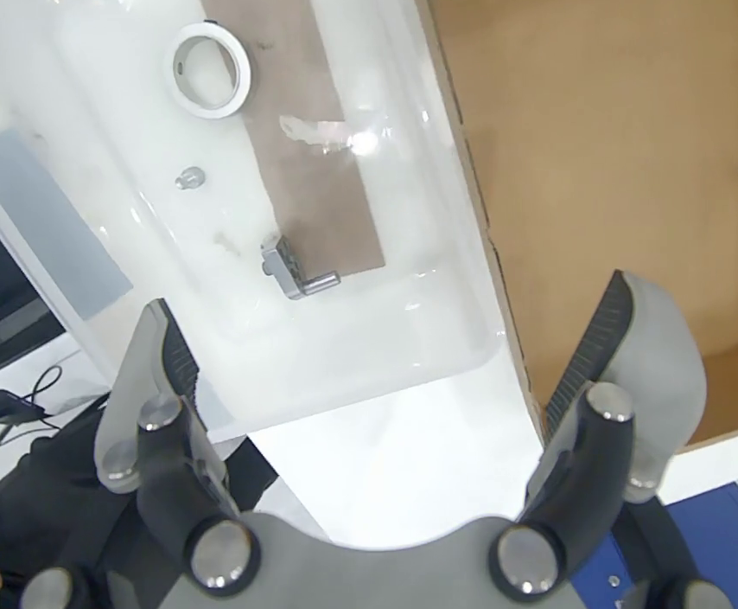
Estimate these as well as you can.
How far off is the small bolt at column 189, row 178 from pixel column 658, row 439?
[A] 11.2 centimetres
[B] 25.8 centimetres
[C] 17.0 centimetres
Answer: B
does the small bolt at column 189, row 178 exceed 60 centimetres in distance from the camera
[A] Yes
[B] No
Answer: B
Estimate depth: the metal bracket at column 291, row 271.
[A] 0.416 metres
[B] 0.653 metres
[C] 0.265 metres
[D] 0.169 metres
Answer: C
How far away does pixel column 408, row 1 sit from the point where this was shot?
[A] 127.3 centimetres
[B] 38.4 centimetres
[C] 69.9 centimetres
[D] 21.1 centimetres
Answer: D
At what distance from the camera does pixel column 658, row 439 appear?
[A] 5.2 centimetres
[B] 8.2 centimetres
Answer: B
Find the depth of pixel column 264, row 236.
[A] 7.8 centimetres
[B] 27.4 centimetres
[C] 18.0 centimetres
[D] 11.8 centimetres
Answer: B
